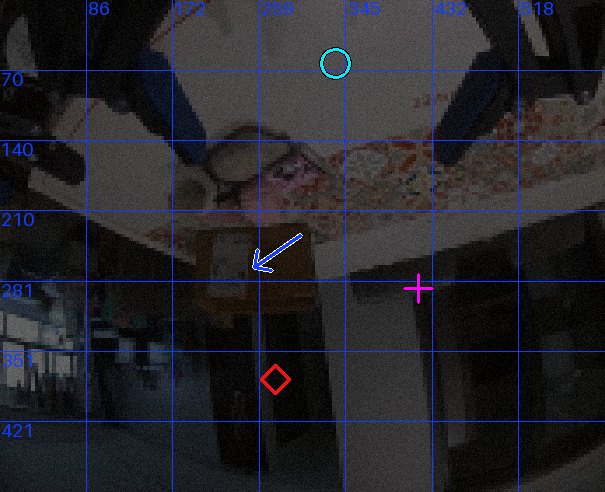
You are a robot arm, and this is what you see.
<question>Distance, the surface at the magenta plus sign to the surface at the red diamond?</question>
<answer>A string stretched from the surface at the magenta plus sign to the surface at the red diamond would measure 8.9 ft.</answer>
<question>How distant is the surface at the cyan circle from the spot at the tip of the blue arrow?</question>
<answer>Measured point to point, the spot at the tip of the blue arrow and the surface at the cyan circle are 1.2 ft apart.</answer>
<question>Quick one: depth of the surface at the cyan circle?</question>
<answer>The estimated depth of the surface at the cyan circle from the camera is 0.8 ft.</answer>
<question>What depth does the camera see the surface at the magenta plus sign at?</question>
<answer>In this image, the depth of the surface at the magenta plus sign is roughly 2.8 ft.</answer>
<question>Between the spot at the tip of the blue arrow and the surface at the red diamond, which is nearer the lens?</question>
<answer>Between the surface at the red diamond and the spot at the tip of the blue arrow, the one more in the foreground is the spot at the tip of the blue arrow.</answer>
